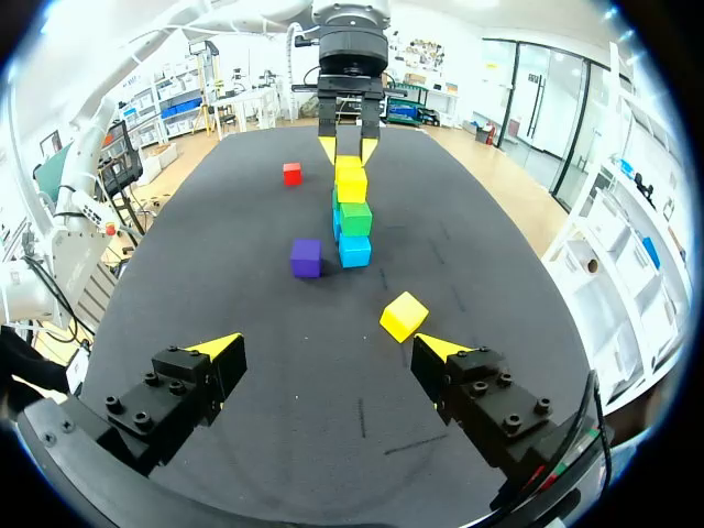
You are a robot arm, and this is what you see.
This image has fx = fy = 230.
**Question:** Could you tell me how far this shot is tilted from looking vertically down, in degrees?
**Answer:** 41

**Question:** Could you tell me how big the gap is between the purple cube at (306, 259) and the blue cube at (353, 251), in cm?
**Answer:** 2.0

